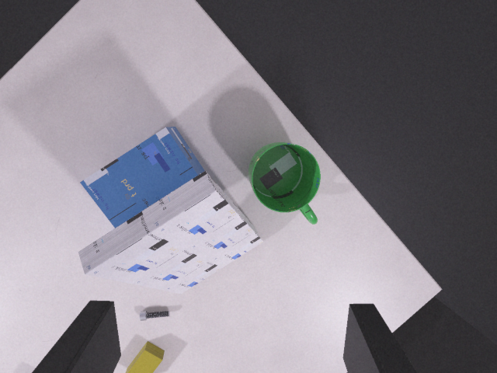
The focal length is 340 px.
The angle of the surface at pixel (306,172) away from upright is 5°.
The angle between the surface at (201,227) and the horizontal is 51°.
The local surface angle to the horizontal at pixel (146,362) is 0°.
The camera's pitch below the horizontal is 78°.
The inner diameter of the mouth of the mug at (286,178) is 7.6 centimeters.
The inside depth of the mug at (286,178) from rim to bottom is 6.6 centimeters.
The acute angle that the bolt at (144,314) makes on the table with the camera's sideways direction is 2°.
